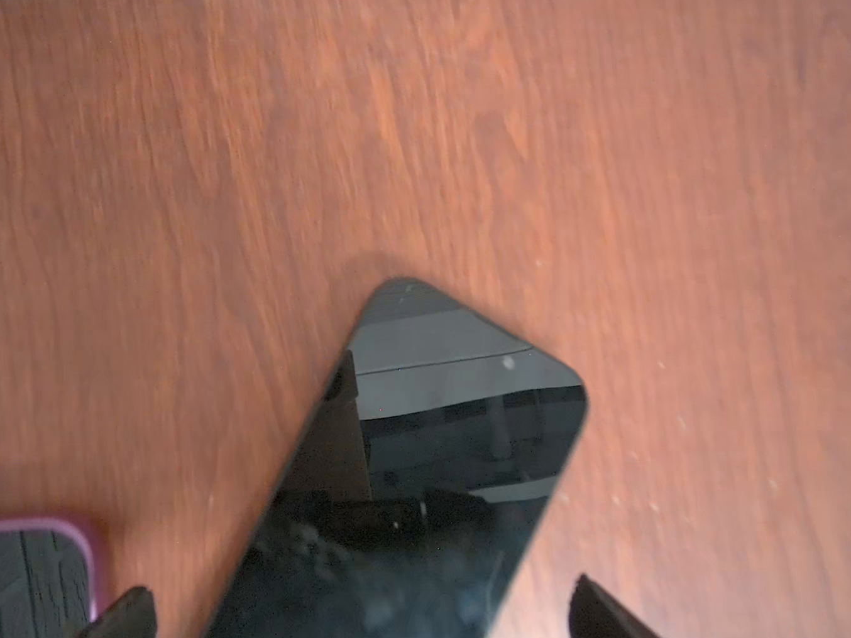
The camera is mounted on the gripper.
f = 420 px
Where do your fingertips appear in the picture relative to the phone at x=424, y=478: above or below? In the picture, the fingertips are below the phone at x=424, y=478.
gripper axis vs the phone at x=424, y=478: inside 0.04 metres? yes
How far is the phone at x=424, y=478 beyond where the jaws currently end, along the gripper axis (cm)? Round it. Close to 4 centimetres.
